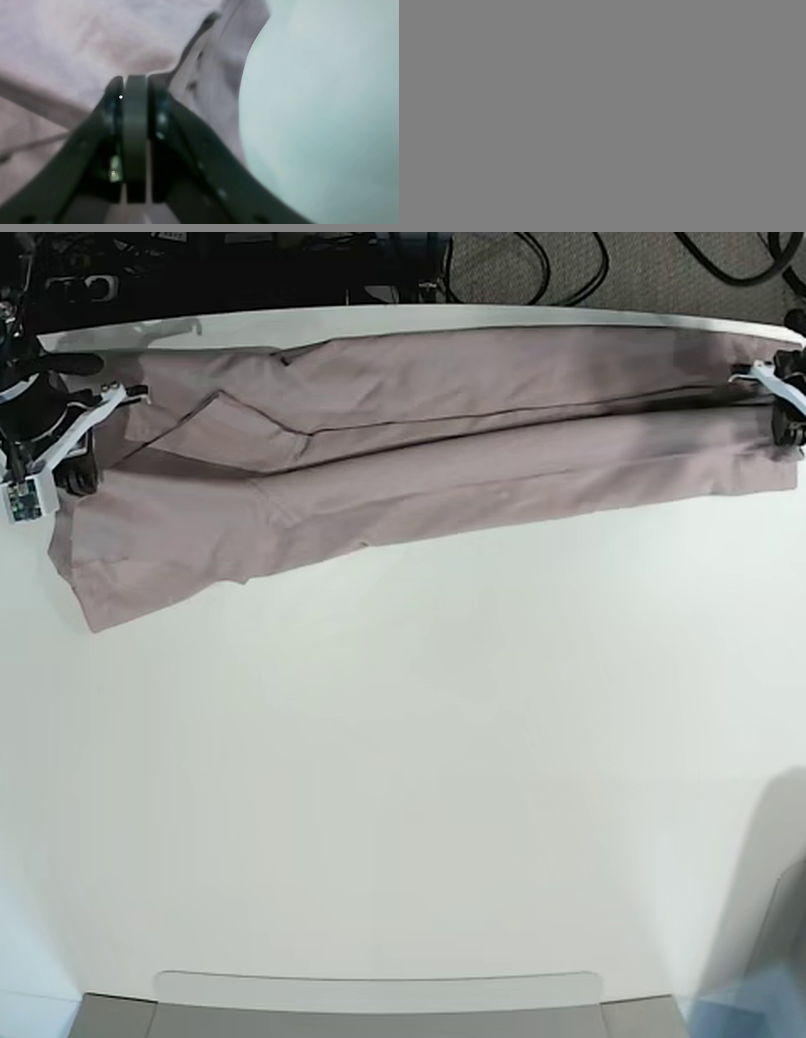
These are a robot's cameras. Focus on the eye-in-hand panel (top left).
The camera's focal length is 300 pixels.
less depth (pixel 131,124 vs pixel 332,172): Pixel 131,124
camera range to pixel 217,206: 6.4 cm
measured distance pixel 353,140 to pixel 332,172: 2.7 cm
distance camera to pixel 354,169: 22.0 cm
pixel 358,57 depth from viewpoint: 22.6 cm
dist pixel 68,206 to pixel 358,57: 22.5 cm
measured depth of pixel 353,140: 22.1 cm
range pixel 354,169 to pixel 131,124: 18.6 cm
